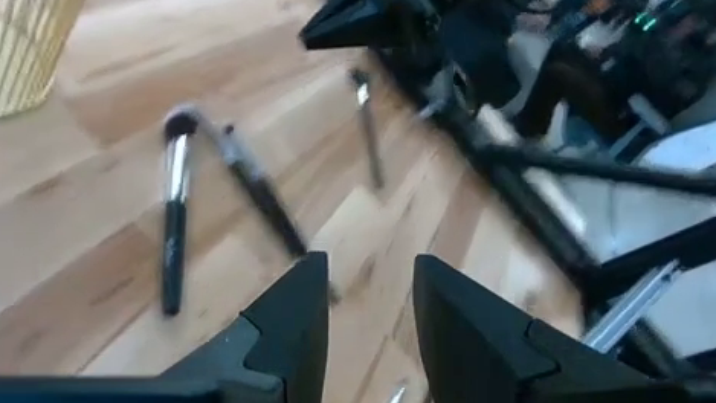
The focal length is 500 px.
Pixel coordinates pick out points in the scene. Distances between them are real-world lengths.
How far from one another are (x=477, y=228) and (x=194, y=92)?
0.329 metres

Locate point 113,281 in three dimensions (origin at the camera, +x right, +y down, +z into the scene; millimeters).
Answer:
(-129, 42, 255)

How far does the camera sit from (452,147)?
0.598 meters

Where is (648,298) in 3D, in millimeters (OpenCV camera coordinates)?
(326, 109, 571)

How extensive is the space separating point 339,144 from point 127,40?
0.192 m

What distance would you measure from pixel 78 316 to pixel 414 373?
0.236 metres

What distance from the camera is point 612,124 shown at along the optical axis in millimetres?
2321

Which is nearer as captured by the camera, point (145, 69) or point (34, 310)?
point (34, 310)

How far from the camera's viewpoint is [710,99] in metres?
2.115

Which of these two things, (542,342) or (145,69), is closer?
(542,342)

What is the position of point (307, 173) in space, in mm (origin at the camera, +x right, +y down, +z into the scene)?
(-41, -23, 400)

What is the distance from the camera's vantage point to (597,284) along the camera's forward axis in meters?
0.624

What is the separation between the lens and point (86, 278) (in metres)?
0.246

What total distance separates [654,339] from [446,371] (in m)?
0.709

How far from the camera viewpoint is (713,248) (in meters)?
0.548

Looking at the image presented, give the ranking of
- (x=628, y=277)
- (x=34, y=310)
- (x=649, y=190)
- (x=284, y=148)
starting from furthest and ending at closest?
(x=628, y=277), (x=649, y=190), (x=284, y=148), (x=34, y=310)

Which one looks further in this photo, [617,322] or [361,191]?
[617,322]

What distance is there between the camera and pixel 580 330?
589 mm

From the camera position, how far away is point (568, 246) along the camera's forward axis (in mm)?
636

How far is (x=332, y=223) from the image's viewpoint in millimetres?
391

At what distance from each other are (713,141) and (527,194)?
12.176ft

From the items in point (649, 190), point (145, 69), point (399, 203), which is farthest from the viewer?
point (649, 190)

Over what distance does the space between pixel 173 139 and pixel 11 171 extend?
0.315ft
